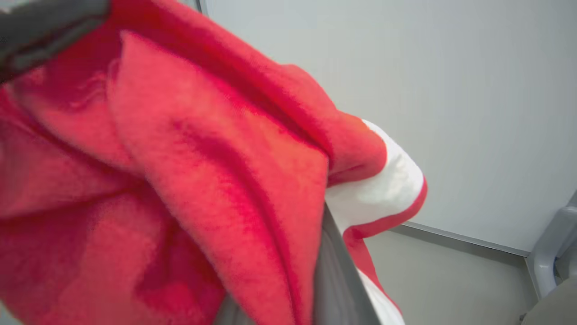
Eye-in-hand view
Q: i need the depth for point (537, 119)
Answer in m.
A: ~0.411 m
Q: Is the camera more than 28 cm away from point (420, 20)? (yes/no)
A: yes
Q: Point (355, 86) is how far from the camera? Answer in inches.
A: ~21.7 in
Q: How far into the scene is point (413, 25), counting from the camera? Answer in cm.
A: ~44.1 cm
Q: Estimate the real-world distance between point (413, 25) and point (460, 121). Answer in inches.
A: ~9.0 in
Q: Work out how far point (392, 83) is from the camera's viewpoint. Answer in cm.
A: ~50.9 cm
